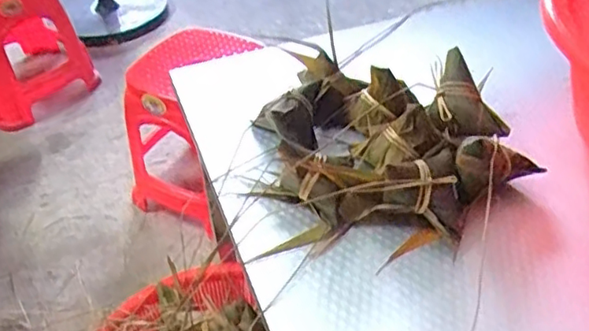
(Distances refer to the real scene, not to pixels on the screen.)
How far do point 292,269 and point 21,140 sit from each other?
1.29 metres

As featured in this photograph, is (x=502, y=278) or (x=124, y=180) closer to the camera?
(x=502, y=278)

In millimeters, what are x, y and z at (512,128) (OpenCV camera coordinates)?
(249, -43, 693)

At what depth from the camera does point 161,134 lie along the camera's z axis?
4.794ft

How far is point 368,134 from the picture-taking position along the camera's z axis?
2.285 ft

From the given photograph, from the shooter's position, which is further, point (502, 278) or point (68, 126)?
point (68, 126)

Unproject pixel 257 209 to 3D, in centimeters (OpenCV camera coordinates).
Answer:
(-3.9, 4.5, 62.6)

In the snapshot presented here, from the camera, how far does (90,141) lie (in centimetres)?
160.9

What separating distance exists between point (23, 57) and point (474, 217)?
1.60 meters

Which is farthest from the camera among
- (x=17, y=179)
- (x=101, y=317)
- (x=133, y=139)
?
(x=17, y=179)

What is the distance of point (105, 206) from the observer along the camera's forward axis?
1.45m

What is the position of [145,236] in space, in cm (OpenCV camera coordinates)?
(-32.6, 15.4, 132.5)

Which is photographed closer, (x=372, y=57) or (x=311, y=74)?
(x=311, y=74)

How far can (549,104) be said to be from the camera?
790mm

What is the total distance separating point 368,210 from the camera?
625mm

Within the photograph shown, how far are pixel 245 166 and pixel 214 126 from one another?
0.33 m

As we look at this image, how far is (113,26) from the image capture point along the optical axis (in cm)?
236.4

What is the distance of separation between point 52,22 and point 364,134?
1355 mm

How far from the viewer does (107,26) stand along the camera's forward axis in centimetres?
231.8

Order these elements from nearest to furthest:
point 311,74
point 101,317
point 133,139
point 311,74
point 101,317
point 133,139

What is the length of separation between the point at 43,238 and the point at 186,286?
0.52m

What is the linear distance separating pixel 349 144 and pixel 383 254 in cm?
15.5

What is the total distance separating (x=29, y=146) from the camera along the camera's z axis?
5.311ft
